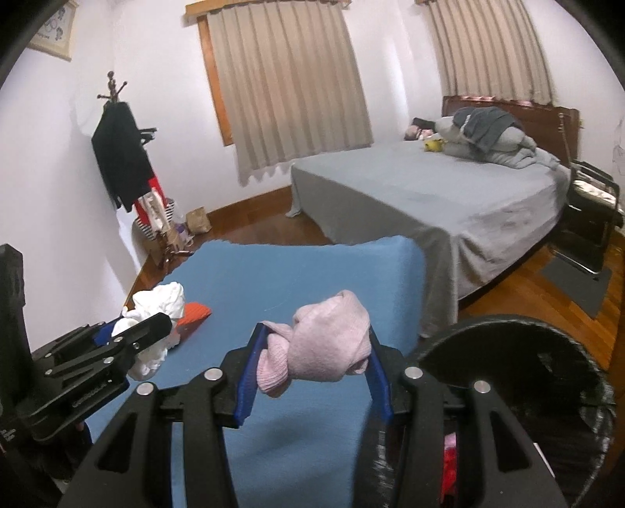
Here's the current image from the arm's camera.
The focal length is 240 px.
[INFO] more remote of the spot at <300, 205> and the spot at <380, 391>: The spot at <300, 205>.
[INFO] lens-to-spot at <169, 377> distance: 0.30m.
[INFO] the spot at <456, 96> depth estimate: 1.94m.
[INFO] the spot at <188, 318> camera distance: 0.36m.
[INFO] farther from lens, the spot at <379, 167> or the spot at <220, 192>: The spot at <220, 192>.
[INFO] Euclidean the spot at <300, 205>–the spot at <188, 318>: 1.92m.
